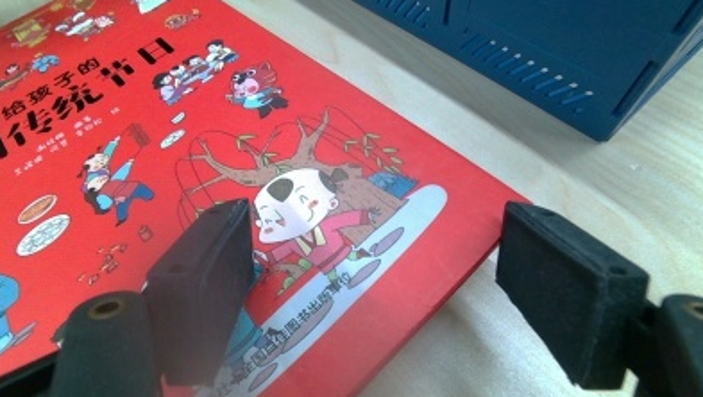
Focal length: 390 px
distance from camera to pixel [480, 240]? 91mm
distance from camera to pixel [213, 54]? 161mm
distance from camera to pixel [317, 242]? 94mm
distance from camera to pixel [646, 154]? 157mm
